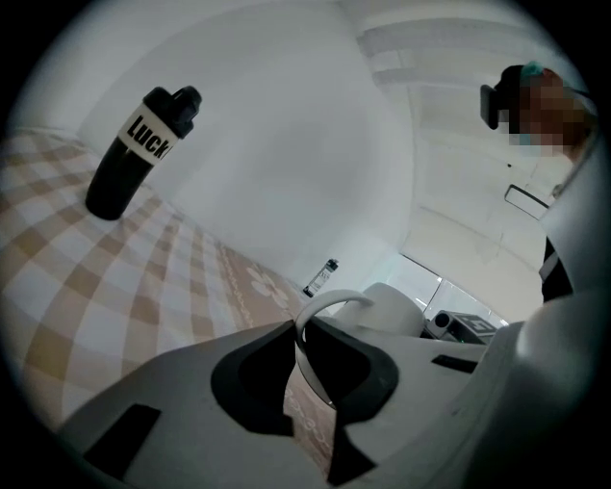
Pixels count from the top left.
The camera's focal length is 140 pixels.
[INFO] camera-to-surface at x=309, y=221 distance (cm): 68.9
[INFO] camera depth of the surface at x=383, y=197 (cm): 110.1
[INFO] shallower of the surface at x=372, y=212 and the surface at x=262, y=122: surface at x=262, y=122
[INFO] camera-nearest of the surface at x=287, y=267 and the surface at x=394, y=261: surface at x=287, y=267
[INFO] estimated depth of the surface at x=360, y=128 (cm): 61.6
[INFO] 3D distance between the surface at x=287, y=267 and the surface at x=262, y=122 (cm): 62.3
